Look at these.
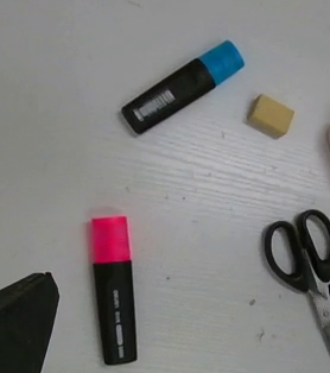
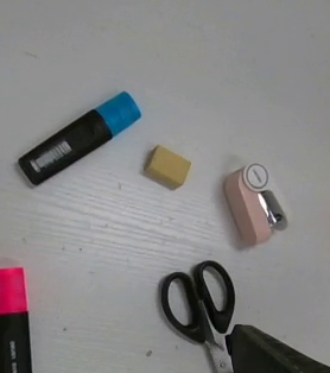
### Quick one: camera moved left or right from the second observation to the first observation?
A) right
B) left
B

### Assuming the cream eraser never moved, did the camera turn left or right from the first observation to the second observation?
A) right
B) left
A

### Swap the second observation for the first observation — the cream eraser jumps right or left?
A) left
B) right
B

